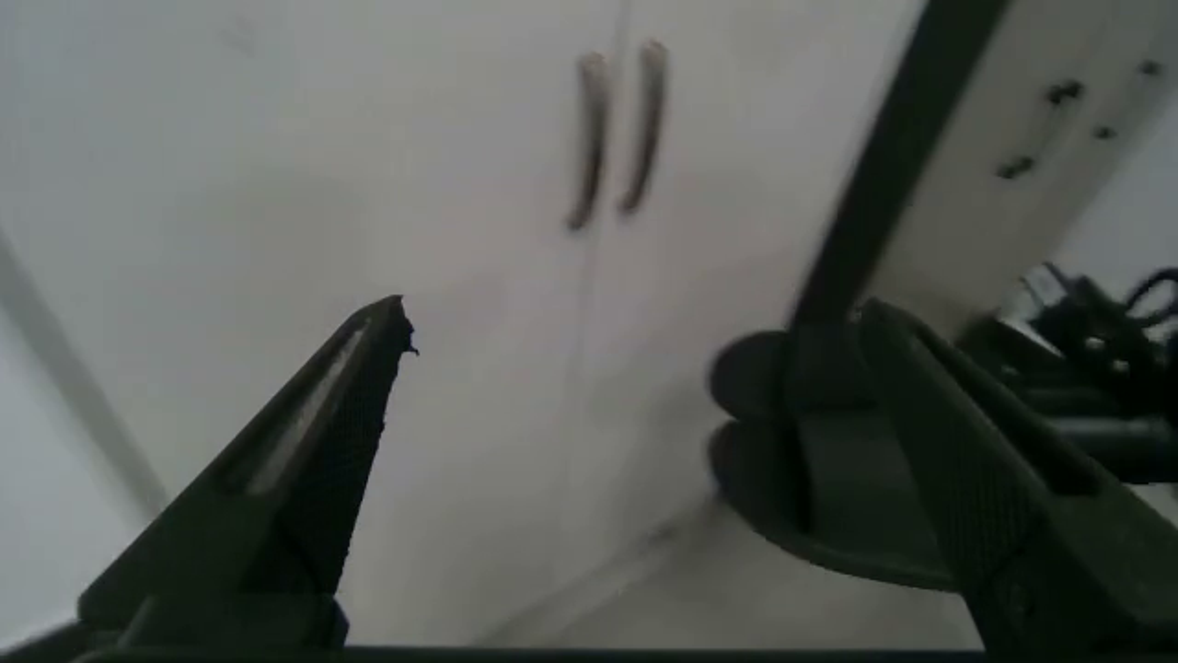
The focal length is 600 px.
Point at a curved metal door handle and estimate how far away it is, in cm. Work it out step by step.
Location: (652, 56)
Edges: (633, 210), (658, 42)
Span in the image = sqrt((658 - 633)^2 + (210 - 42)^2) = 170 px
True span ≈ 7.4 cm
Distance from the camera = focal length * true span / span in the image = 600 * 7.4 / 170 = 26.1 cm
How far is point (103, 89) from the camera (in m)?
0.146
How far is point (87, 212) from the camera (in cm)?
15.6
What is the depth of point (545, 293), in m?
0.284
